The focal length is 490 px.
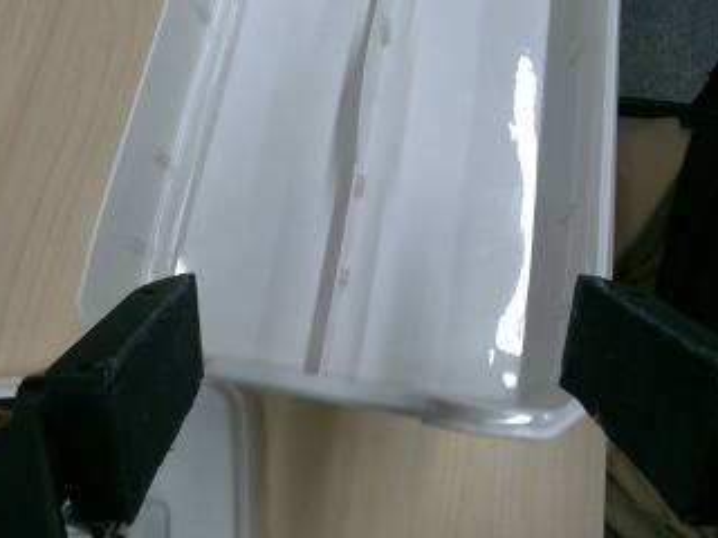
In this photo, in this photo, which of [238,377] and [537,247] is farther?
[537,247]

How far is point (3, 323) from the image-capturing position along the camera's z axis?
0.30m

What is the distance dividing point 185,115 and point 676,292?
355 mm

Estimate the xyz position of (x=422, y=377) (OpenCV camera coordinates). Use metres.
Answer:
(0.024, 0.041, 0.186)

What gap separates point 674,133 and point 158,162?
0.42 meters

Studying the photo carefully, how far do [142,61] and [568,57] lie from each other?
0.28 meters

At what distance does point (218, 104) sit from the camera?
21.8 centimetres

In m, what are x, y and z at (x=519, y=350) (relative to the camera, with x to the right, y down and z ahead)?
(0.061, 0.031, 0.188)

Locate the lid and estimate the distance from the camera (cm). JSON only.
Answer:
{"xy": [203, 460], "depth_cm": 25.2}

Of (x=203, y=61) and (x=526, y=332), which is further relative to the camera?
(x=203, y=61)

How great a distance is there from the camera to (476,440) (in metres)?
0.28

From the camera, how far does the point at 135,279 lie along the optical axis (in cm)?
18.5

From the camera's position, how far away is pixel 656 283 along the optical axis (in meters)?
0.39

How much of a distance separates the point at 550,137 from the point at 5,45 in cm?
38.4

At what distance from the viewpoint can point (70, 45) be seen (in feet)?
1.14

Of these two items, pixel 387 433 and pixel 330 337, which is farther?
pixel 387 433

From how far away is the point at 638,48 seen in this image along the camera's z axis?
990 mm

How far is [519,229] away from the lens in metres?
0.20
